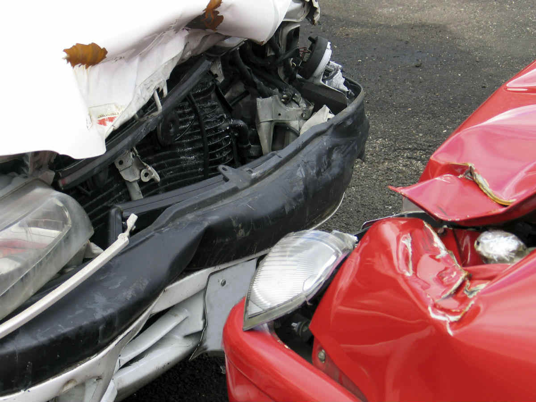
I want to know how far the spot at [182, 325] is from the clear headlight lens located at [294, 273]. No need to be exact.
About 38 centimetres apart.

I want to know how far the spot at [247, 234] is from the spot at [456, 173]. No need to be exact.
About 47 centimetres apart.

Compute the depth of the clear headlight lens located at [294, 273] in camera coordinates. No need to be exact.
That's 155 centimetres.

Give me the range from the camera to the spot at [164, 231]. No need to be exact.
Somewhere near 172 centimetres.

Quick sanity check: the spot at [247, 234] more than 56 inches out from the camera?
yes

